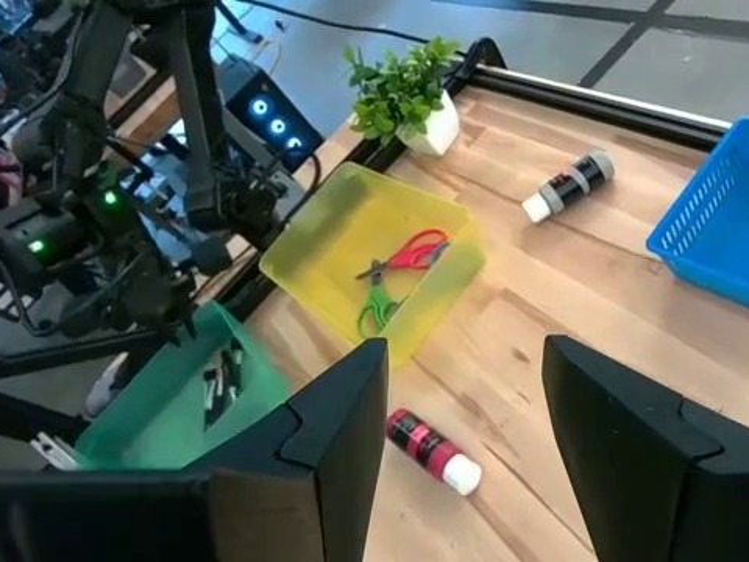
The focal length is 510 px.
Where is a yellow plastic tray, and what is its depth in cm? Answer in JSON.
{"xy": [362, 216], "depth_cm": 71.5}
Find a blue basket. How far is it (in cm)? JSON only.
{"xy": [745, 234], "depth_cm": 44.0}
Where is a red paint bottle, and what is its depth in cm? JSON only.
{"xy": [428, 447], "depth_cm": 44.5}
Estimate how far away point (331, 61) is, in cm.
303.6
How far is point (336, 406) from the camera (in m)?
0.073
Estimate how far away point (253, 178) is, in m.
0.658
